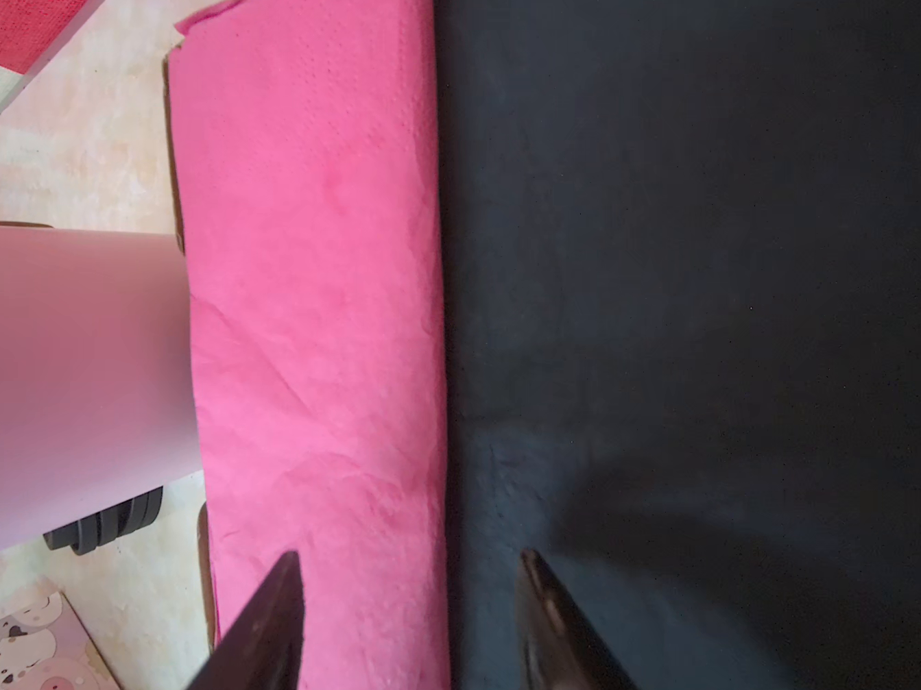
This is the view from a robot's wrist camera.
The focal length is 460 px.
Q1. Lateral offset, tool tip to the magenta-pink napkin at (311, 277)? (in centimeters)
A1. left: 2.5 cm

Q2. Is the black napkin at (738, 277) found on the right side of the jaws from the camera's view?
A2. yes

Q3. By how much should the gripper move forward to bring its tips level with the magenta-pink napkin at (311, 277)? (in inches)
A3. 2.1 in

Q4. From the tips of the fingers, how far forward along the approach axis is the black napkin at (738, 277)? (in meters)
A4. 0.010 m

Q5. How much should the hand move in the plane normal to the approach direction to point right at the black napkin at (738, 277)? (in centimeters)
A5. right: 5.6 cm and up: 5.9 cm

